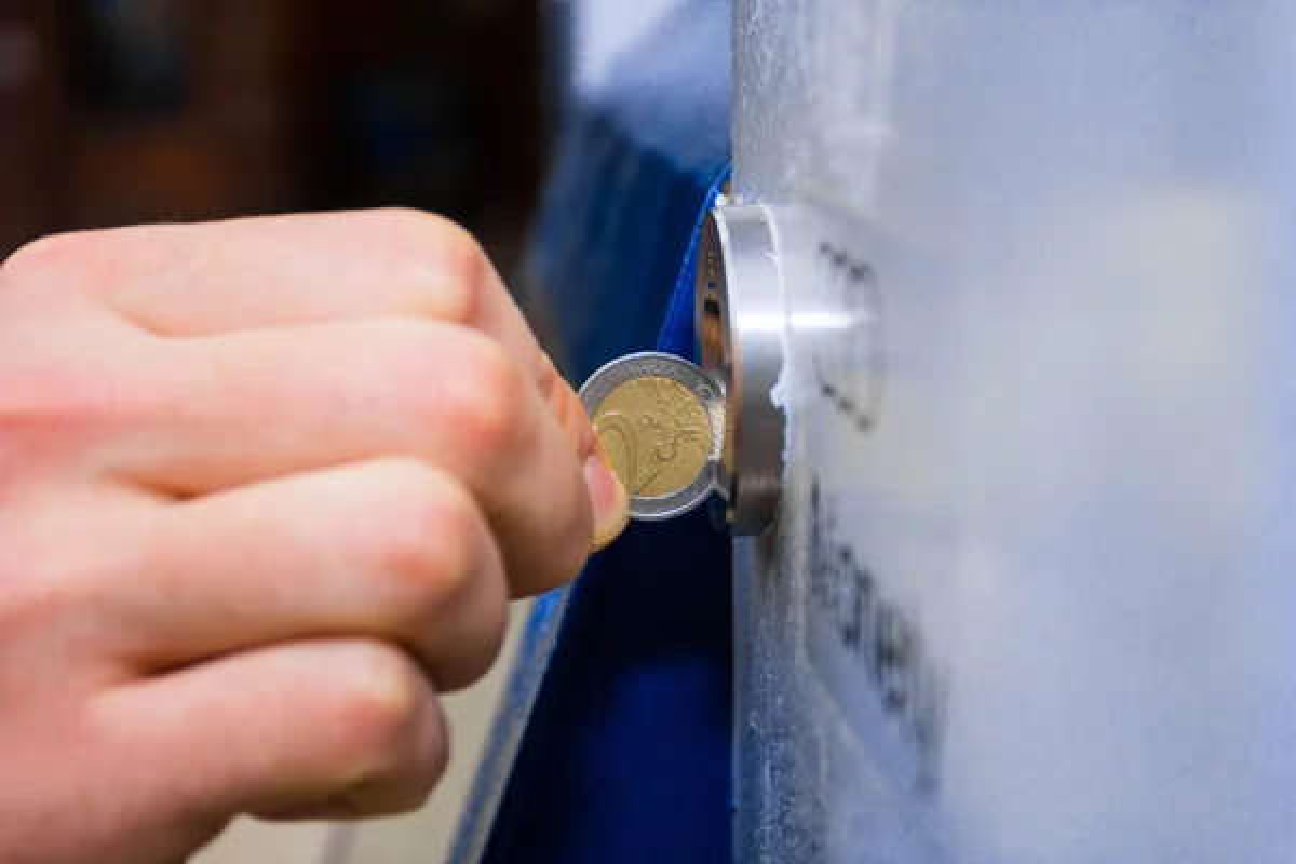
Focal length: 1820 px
I need the width of the coin located at 657,430.
Answer: 2.5 cm
How far away does the coin located at 657,430 sit from the point where this was shot?
Answer: 27.9 cm
